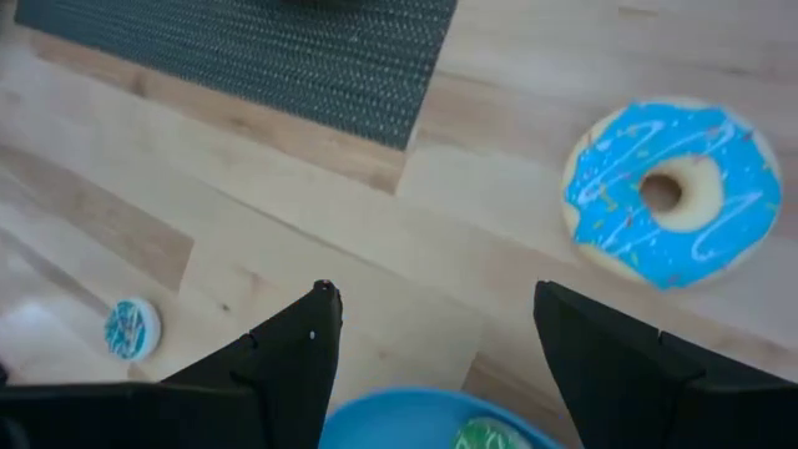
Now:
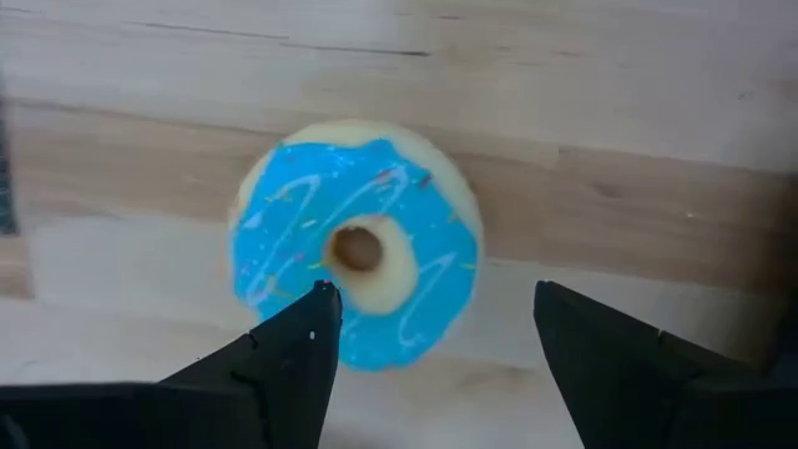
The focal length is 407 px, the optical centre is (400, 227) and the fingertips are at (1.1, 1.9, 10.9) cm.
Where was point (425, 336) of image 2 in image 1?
[718, 255]
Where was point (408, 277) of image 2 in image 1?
[714, 205]
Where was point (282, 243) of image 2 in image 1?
[620, 162]
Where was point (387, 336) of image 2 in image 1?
[682, 249]
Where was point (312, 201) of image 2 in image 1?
[652, 138]
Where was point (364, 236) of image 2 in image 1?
[663, 184]
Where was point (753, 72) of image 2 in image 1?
out of view
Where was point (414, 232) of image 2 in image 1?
[729, 171]
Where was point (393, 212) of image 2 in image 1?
[715, 154]
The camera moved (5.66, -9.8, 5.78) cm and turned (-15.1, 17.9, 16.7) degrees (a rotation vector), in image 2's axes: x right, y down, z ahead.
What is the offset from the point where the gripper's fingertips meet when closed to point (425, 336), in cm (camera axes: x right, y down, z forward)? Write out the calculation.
Match in image 1: (718, 255)
Lens distortion: small
Without the rotation = (718, 255) rotated by (15.1, -17.9, -16.7) degrees = (539, 87)
Parallax in y = 87 - 336 = -249 px
Pixels from centre = 87 - 227 = -140 px
Depth = (focal length × move down - pixels from centre × move ahead) / parallax = (407 × (-9.8) - (-140) × 5.78) / (-249) = (-3988.6 - (-809.2)) / (-249) = -3179.4 / (-249) = 12.8 cm
Right of the camera = (x - centre x) × depth / focal length = (425 - 400) × 12.8 / 407 = 0.8 cm
Down from the camera = (y - centre y) × depth / focal length = (336 - 227) × 12.8 / 407 = 3.4 cm
From the fingertips = (right, down, depth) - fingertips = (0.8, 3.4, 12.8) - (1.1, 1.9, 10.9) = (-0.3, 1.5, 1.9) cm
Between the fingers? no
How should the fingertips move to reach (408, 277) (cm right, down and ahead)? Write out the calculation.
Match in image 1: (714, 205)
Lens distortion: small
Without the rotation = (714, 205) rotated by (15.1, -17.9, -16.7) degrees = (530, 41)
Parallax in y = 41 - 277 = -236 px
Pixels from centre = 41 - 227 = -186 px
Depth = (focal length × move down - pixels from centre × move ahead) / parallax = (407 × (-9.8) - (-186) × 5.78) / (-236) = (-3988.6 - (-1075.08)) / (-236) = -2913.52 / (-236) = 12.3 cm
Right of the camera = (x - centre x) × depth / focal length = (408 - 400) × 12.3 / 407 = 0.2 cm
Down from the camera = (y - centre y) × depth / focal length = (277 - 227) × 12.3 / 407 = 1.5 cm
From the fingertips = (right, down, depth) - fingertips = (0.2, 1.5, 12.3) - (1.1, 1.9, 10.9) = (-0.9, -0.4, 1.4) cm
Between the fingers? maybe
